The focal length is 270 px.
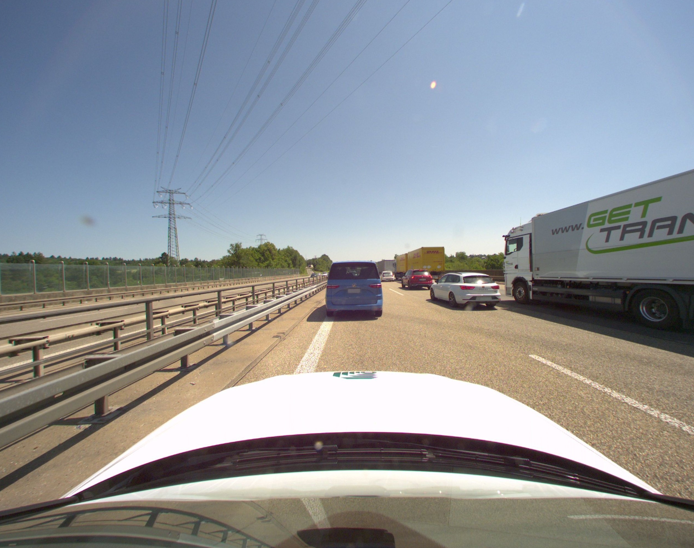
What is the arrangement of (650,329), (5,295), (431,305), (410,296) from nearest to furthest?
(650,329) → (431,305) → (410,296) → (5,295)

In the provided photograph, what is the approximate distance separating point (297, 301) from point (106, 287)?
84.9 feet

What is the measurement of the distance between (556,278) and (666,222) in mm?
3695

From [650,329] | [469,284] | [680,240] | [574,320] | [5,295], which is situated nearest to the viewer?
[680,240]

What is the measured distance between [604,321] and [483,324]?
11.4 ft

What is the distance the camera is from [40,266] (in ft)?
68.8

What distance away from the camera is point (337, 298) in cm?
851

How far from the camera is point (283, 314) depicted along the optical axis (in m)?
9.17

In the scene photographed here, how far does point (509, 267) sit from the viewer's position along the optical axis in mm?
12532

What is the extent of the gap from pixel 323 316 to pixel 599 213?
9.02 meters

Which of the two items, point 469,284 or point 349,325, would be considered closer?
point 349,325

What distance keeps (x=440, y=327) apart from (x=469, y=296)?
366cm

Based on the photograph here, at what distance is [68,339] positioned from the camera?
14.7ft

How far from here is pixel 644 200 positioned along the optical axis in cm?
663

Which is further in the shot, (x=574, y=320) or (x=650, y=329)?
(x=574, y=320)

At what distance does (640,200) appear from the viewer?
6.72 meters

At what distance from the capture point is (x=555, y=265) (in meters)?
9.59

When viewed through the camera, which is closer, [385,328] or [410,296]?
[385,328]

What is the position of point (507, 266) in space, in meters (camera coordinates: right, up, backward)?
(7.69, 0.33, -12.69)

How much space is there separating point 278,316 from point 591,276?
9884mm

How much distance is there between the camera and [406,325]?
7142mm

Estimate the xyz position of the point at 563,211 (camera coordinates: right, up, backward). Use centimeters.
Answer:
(757, 214, -917)

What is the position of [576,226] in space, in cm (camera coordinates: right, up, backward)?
(755, 153, -862)
